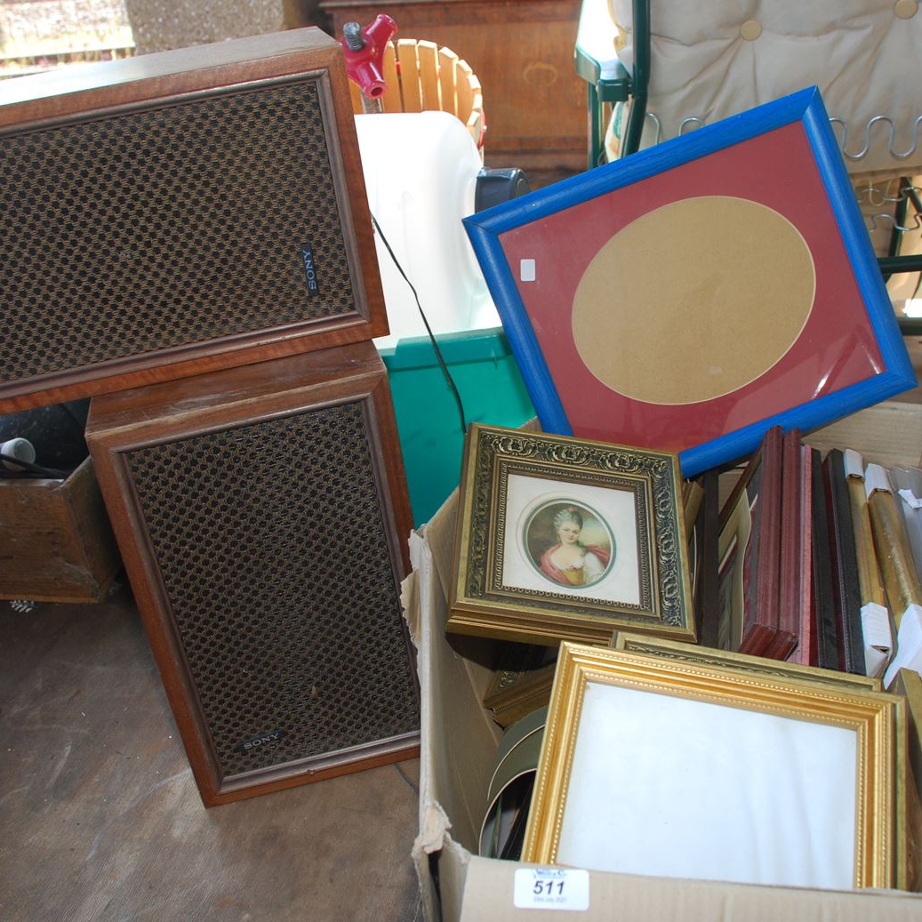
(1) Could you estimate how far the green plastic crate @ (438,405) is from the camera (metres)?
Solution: Its depth is about 1.194 metres.
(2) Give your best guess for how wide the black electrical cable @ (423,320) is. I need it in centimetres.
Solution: Probably around 0.6 centimetres.
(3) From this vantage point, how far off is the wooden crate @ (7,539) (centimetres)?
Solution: 129.6 centimetres from the camera.
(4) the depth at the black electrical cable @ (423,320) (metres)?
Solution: Depth: 1.156 metres.
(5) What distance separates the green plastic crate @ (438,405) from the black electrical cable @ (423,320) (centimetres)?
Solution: I get 9.0 centimetres.
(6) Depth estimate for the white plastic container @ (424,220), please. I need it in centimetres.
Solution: 122.1 centimetres from the camera.
